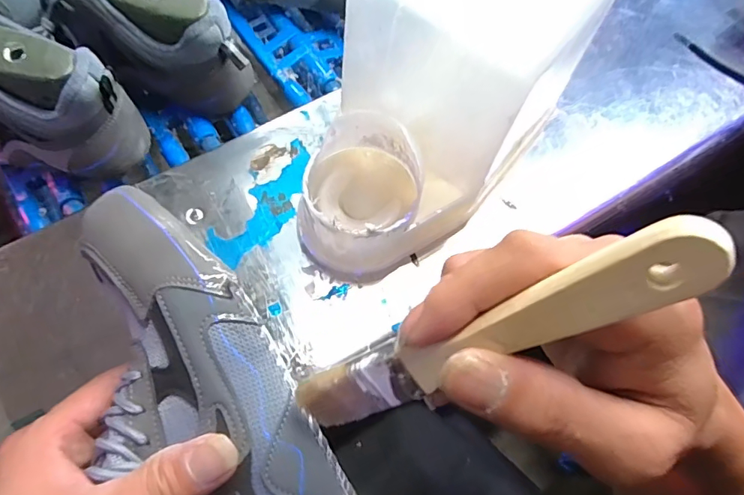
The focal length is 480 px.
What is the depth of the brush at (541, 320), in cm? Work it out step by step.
Edge pixels: (298, 404), (734, 239)
True size across the line of sight: about 16.2 cm
Apparent size = sqrt((734 - 298)^2 + (404 - 239)^2) = 466 px
Depth = focal length * true size / apparent size = 480 * 16.2 / 466 = 16.7 cm
